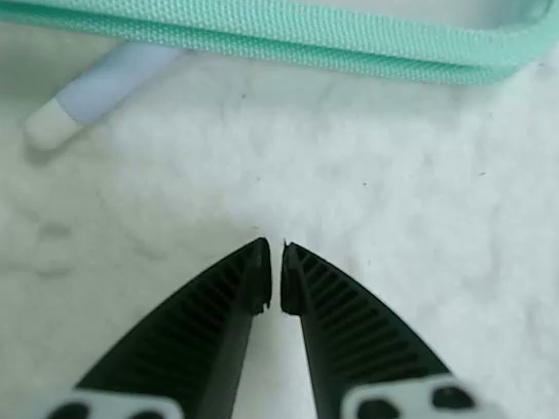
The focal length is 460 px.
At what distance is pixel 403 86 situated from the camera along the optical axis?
6.99 inches

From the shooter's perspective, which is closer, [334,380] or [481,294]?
[334,380]

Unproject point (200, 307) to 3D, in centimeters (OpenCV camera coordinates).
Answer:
(-1.9, 2.3, 11.1)

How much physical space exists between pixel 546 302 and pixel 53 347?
0.603ft

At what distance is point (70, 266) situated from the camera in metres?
0.17

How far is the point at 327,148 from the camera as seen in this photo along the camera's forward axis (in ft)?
0.58

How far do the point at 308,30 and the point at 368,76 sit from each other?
3.6 centimetres

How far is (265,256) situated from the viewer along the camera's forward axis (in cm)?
14.1

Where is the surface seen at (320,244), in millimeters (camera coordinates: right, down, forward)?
(15, 13, 175)

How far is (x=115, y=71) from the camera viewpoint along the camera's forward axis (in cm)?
15.9

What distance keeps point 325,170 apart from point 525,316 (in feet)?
0.32

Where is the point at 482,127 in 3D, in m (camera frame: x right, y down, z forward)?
(0.081, -0.032, 0.180)

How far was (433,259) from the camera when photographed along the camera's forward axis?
0.583 feet

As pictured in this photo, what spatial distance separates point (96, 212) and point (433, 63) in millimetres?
133

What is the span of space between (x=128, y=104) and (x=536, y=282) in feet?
0.56

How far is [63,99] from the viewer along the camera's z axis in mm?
159

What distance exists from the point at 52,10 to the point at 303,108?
9.0cm

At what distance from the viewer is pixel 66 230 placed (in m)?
0.17

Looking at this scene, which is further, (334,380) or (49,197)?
(49,197)

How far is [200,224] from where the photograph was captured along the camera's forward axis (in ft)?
0.56

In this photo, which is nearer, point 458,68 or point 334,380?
point 334,380
